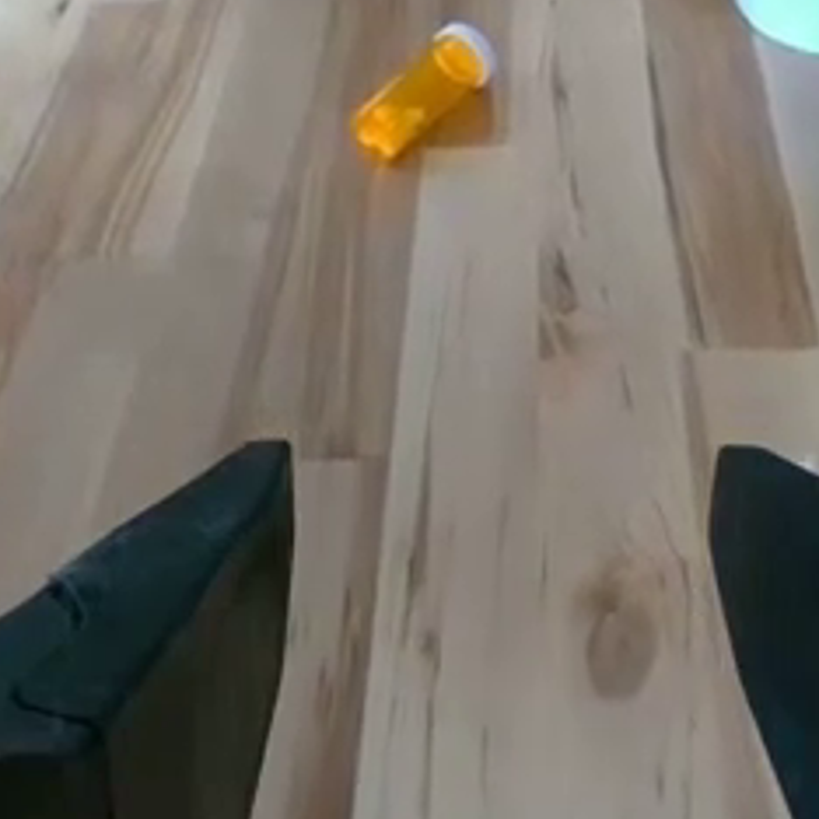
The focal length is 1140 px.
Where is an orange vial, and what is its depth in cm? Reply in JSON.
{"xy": [456, 68], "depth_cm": 45.1}
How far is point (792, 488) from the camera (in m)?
0.09
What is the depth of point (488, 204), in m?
0.42
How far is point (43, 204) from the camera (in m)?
0.45
